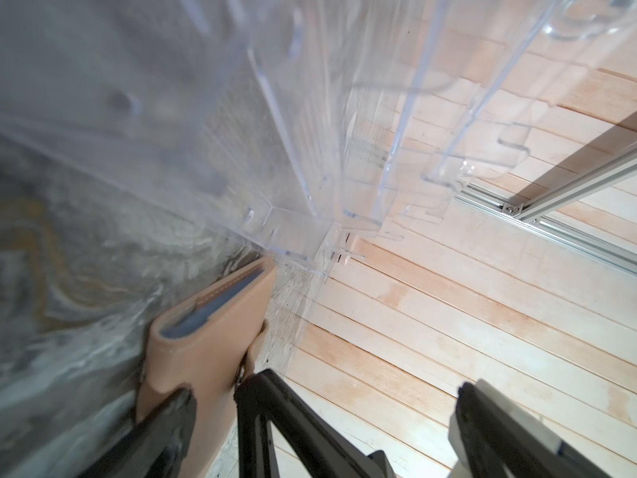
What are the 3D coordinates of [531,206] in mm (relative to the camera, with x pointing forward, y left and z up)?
(587, -474, 68)

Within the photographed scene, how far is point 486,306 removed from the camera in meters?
0.65

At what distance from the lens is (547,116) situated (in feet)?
1.40

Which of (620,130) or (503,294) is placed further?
(503,294)

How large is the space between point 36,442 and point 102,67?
7.7cm

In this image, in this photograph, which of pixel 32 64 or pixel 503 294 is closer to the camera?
pixel 32 64

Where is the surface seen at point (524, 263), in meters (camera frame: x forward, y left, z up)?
(0.656, -0.515, -0.057)

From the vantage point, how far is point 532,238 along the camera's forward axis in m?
0.66

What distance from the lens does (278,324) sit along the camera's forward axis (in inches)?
11.28

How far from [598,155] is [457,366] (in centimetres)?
47.9

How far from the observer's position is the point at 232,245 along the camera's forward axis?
0.371 feet

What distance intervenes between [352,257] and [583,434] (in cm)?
64.5

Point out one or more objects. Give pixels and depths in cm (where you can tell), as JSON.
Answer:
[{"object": "table", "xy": [31, 290], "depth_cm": 4.8}, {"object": "clear rack", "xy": [196, 124]}]

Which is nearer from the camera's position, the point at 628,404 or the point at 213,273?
the point at 213,273

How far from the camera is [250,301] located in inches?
5.37

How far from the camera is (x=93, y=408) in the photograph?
0.07 meters

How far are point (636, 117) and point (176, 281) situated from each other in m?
0.60

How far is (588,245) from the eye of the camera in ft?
2.06
